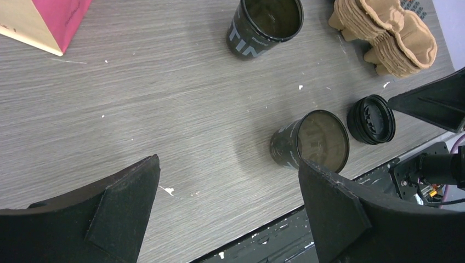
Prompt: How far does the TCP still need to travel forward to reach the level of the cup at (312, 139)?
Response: 14.9 cm

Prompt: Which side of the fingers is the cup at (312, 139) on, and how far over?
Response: right: 12.8 cm

